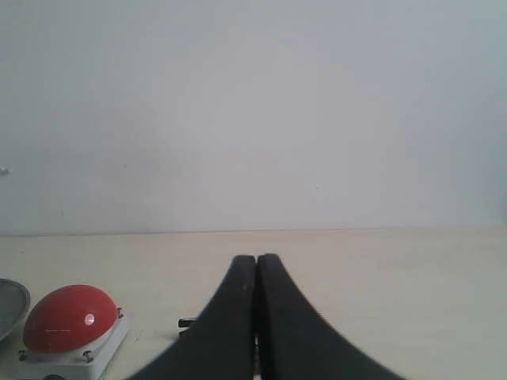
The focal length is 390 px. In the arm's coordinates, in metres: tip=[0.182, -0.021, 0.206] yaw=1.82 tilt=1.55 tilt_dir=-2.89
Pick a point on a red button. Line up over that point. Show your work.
Red button: pixel (70, 318)
Going straight down, the gripper lands: below the image
Offset right in the image ≈ -0.184 m
Offset up in the image ≈ 0.215 m
Image right, in the arm's axes = (cos(yaw), sin(yaw)) = (cos(1.82), sin(1.82)) = (-0.247, 0.969)
Image up, in the arm's axes = (-sin(yaw), cos(yaw)) = (-0.969, -0.247)
Move = offset right * image right + offset up * image up = -0.184 * (-0.247, 0.969) + 0.215 * (-0.969, -0.247) = (-0.163, -0.231) m
Target = tip + move = (0.182, -0.021) + (-0.163, -0.231) = (0.019, -0.252) m
Length of the move = sqrt((-0.163)^2 + (-0.231)^2) = 0.283 m
Lined up already (within 0.02 m)? 0.283 >= 0.02, so no
